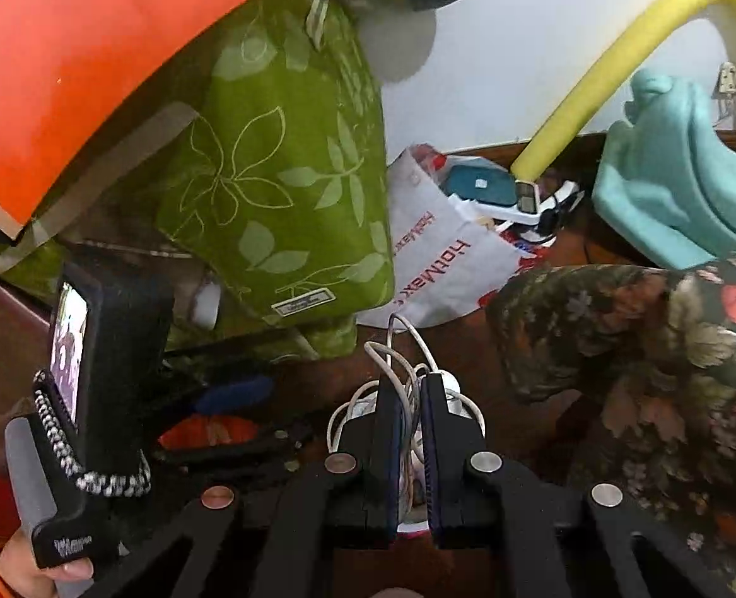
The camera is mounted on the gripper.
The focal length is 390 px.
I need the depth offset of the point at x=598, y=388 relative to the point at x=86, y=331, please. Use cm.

17.2 centimeters

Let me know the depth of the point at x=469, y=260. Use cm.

58.9 centimeters

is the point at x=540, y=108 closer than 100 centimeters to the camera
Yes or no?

Yes

